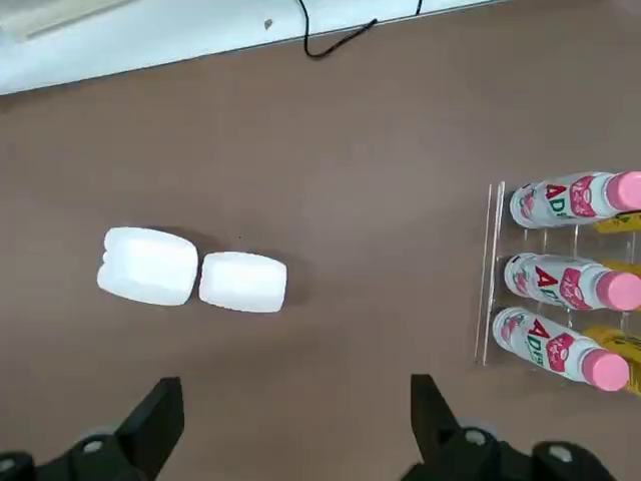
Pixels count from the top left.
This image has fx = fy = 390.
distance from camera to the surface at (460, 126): 61.5 centimetres
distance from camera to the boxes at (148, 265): 58.9 centimetres
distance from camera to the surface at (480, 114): 61.4 centimetres
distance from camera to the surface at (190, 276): 59.2 centimetres
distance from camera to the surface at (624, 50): 60.6 centimetres
